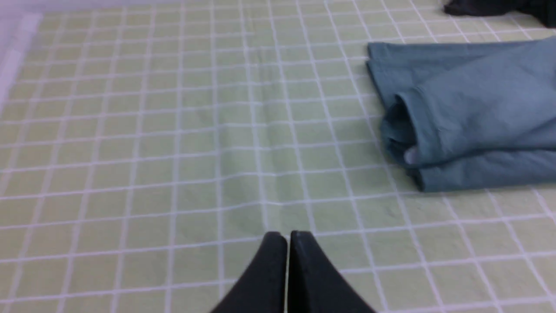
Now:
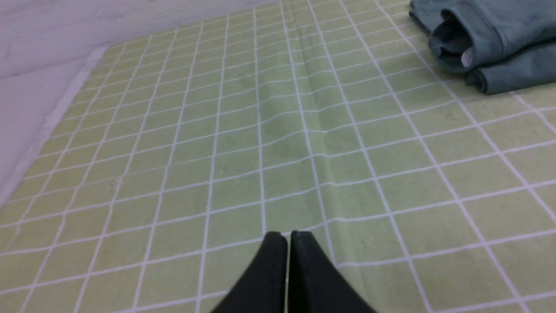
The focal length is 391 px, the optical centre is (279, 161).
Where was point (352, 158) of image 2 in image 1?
hidden
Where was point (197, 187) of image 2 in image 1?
[157, 251]
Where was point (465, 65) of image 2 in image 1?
[408, 162]
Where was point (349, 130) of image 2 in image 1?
[302, 207]
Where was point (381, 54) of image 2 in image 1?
[335, 111]
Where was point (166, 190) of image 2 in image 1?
[125, 250]
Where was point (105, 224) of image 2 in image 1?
[63, 284]
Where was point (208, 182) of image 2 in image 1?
[168, 248]
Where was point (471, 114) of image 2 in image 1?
[406, 213]
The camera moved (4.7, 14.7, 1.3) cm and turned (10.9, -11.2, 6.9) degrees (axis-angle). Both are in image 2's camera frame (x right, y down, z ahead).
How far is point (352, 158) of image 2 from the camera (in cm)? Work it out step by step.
Same point in image 1: hidden, so can't triangulate
Estimated depth ≈ 34.3 cm
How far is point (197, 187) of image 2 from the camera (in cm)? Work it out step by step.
Same point in image 1: (157, 251)
Lens distortion: small
Corrected for the turn = (157, 251) rotated by (-10.9, 11.2, -6.9) degrees = (248, 339)
Shift in y = 339 − 187 = 152 px
Pixels from centre = 339 − 161 = 178 px
Depth = (focal length × move down − pixels from centre × move ahead) ÷ shift = (391 × 14.7 − 178 × 1.3) ÷ 152 = (5747.7 − 231.4) ÷ 152 = 5516.3 ÷ 152 = 36.3 cm
